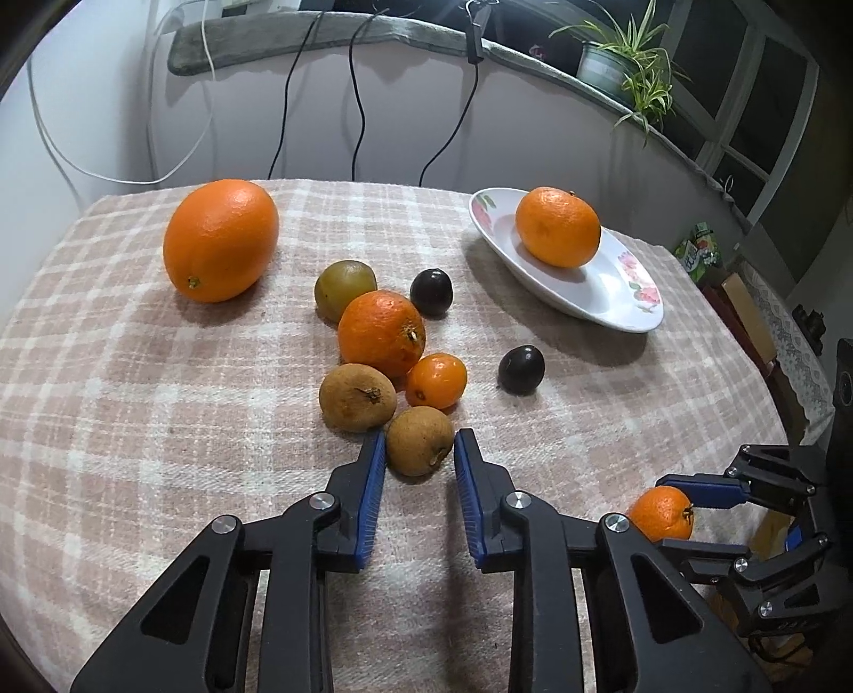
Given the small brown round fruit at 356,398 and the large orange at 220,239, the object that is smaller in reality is the small brown round fruit.
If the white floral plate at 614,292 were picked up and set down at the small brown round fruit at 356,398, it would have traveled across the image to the left.
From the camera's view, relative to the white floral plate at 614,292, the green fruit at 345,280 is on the left.
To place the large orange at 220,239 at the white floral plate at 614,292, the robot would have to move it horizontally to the right in the image.
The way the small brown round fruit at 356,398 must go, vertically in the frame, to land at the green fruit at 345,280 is up.
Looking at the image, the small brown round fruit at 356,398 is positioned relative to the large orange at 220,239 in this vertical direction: down.
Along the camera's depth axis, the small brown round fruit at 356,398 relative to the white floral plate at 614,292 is closer.
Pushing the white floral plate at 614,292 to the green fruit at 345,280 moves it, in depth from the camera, closer
